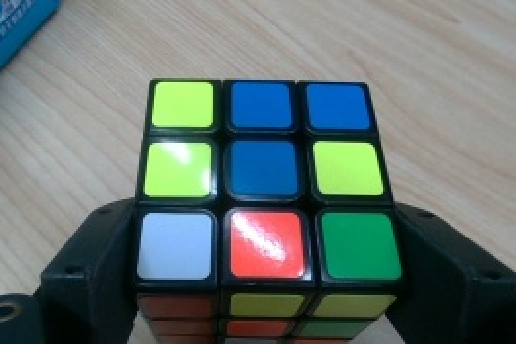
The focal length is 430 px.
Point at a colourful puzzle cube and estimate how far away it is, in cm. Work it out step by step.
Position in the image: (270, 272)
Opposite edges: (135, 215), (391, 215)
Size in pixels = 391 − 135 = 256 px
Real size ≈ 4.8 cm
Distance from the camera = focal length × real size / size in pixels = 430 × 4.8 / 256 = 8.1 cm
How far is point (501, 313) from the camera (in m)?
0.066
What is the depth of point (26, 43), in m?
0.192
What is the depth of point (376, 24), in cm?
20.5
